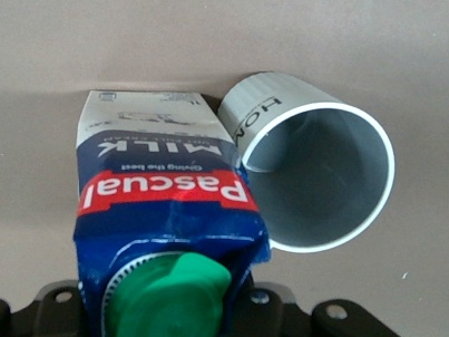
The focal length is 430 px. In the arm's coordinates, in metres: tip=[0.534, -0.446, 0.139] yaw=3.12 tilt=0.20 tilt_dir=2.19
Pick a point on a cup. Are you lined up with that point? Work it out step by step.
Cup: pixel (315, 153)
Where the gripper would land: (160, 159)
Gap right in the image ≈ 0.097 m
Gap up in the image ≈ 0.010 m
Image right, in the arm's axes = (cos(yaw), sin(yaw)) = (cos(3.12), sin(3.12)) = (-1.000, 0.022)
Image up, in the arm's axes = (-sin(yaw), cos(yaw)) = (-0.022, -1.000)
Move = gap right · image right + gap up · image up = 0.097 · (-1.000, 0.022) + 0.010 · (-0.022, -1.000) = (-0.097, -0.008) m
Goal = tip + move = (0.534, -0.446) + (-0.097, -0.008) = (0.437, -0.454) m
Distance to move = √((-0.097)² + (-0.008)²) = 0.097 m
Lined up (within 0.02 m)? 0.097 ≥ 0.02, so no
